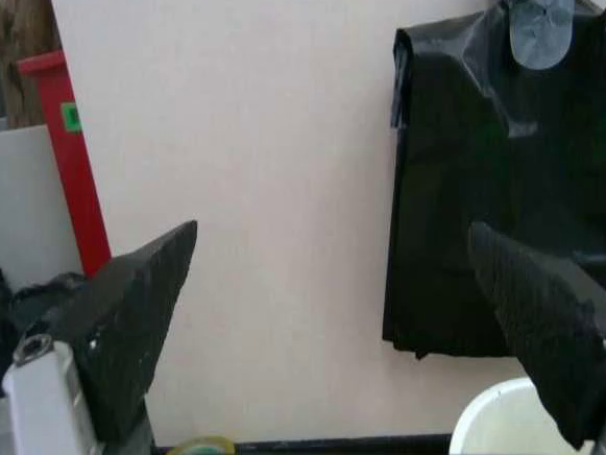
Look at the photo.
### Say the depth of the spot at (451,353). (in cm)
48.2 cm

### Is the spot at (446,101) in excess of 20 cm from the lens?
yes

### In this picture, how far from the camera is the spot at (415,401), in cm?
58.1 cm

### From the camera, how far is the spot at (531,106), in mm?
386 mm

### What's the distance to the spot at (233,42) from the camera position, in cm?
44.7 cm

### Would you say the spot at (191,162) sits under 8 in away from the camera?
no

